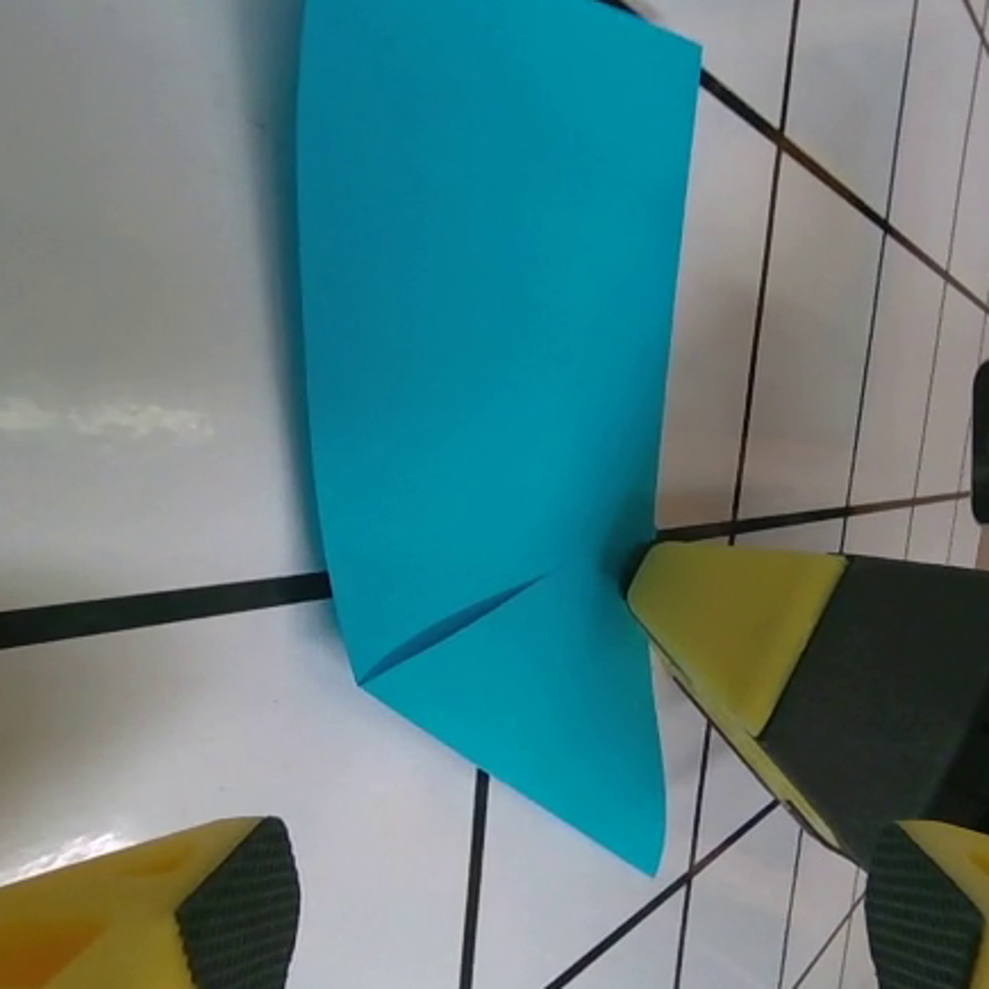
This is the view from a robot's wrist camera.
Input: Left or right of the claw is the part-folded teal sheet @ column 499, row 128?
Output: left
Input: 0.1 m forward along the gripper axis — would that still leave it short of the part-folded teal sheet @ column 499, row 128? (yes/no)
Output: no
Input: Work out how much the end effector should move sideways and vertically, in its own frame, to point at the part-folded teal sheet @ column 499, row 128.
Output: left by 0.013 m and up by 0.067 m
